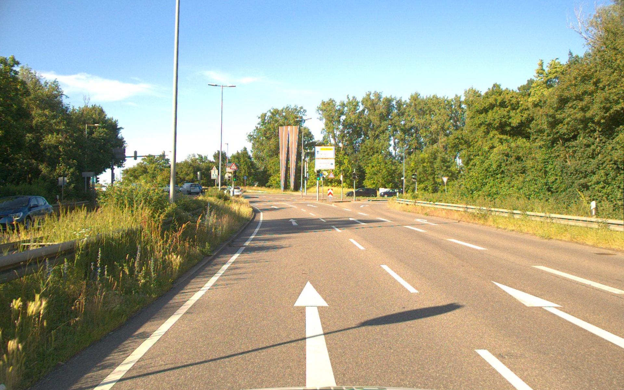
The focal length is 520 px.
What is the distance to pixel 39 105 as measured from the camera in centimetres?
4327

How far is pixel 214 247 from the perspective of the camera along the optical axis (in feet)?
43.3

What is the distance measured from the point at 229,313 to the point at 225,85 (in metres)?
41.1

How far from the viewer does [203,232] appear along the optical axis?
14020 millimetres

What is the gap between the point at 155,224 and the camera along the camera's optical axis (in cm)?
1057

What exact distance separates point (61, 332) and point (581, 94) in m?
22.2

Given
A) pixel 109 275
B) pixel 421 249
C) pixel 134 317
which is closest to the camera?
pixel 134 317

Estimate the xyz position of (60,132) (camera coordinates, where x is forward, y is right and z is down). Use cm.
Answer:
(4420, -2163, -477)

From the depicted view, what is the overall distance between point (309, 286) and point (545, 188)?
68.7 ft

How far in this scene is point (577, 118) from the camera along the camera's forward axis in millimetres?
22511

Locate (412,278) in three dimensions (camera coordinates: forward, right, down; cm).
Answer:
(921, 168, 145)

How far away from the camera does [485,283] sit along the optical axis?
8.60 m

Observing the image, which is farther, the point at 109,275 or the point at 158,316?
the point at 109,275

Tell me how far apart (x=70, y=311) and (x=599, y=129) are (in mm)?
21708

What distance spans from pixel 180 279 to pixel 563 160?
2005 centimetres

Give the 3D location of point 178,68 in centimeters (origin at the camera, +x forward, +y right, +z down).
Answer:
(1630, -430, -364)

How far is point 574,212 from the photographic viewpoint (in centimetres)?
1760

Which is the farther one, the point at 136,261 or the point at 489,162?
the point at 489,162

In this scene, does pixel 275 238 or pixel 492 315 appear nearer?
pixel 492 315

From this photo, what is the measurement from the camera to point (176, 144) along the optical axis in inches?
647

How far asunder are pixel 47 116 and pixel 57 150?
2758mm

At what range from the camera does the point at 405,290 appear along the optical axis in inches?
316

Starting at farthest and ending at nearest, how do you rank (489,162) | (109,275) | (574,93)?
(489,162) > (574,93) > (109,275)
